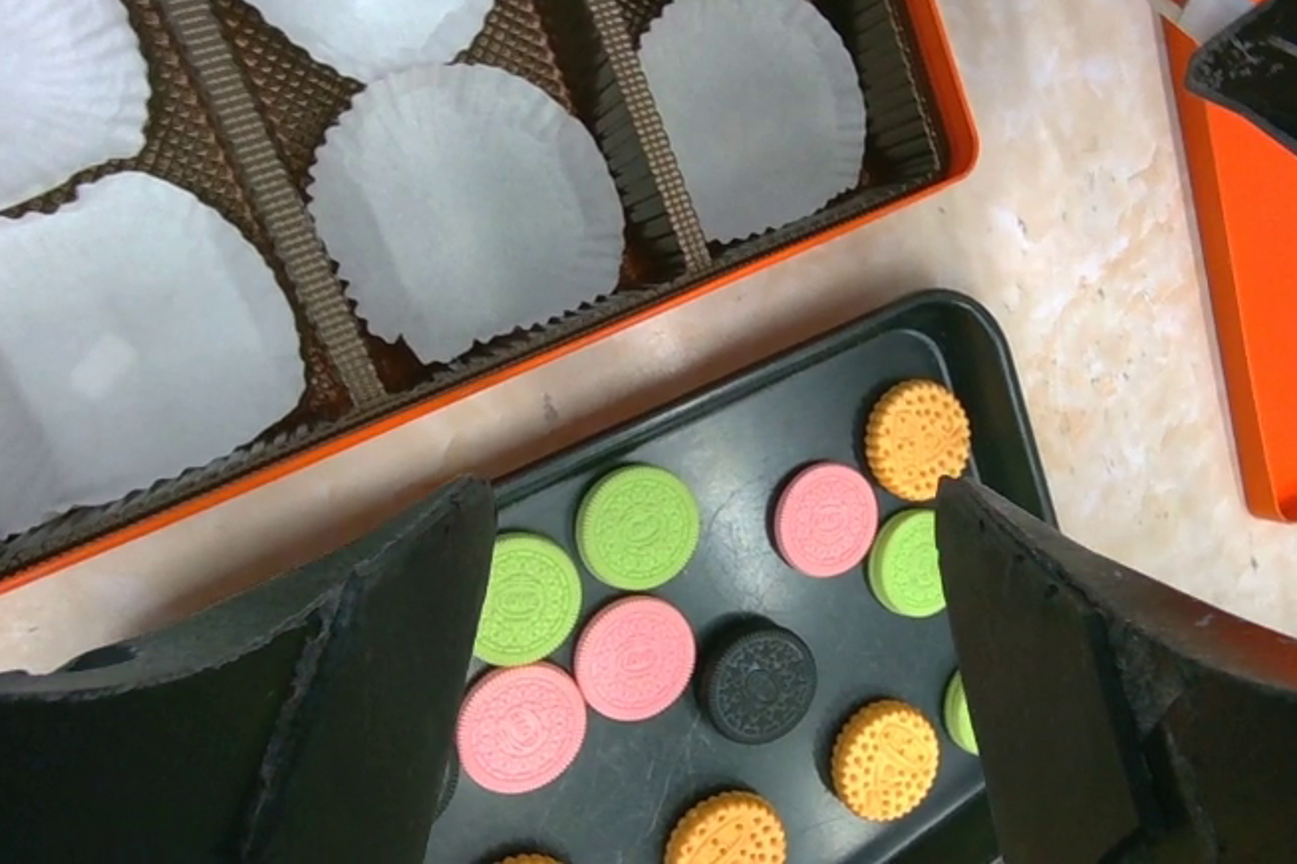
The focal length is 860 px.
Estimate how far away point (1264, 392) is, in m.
0.45
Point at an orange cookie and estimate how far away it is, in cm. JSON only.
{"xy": [916, 422], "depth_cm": 34.5}
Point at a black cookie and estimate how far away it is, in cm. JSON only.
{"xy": [757, 670], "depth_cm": 32.0}
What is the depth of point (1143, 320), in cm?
41.1
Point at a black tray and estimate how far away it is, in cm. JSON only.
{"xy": [775, 418], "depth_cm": 33.1}
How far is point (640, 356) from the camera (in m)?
0.31
